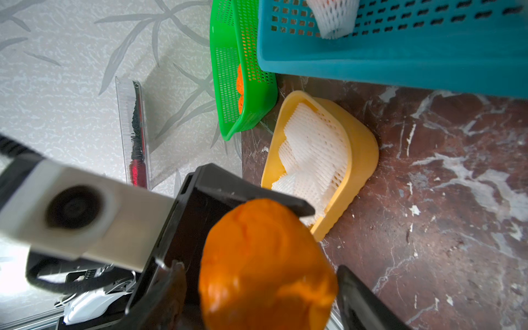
To reach the yellow tray located at (362, 145), the teal basket located at (453, 45) would have to move horizontally in the image, toward the left.
Camera depth of the yellow tray located at (362, 145) relative to the orange located at (268, 282): farther.
Carrying the teal basket located at (453, 45) to the orange located at (268, 282) means a horizontal move to the left in the frame.
Along the image's vertical axis, the teal basket located at (453, 45) is displaced from the orange located at (268, 282) in this direction: up.
The way the yellow tray located at (362, 145) must go, vertically in the frame, to land at the teal basket located at (453, 45) is up.
toward the teal basket located at (453, 45), the camera-relative depth direction for the orange located at (268, 282): farther
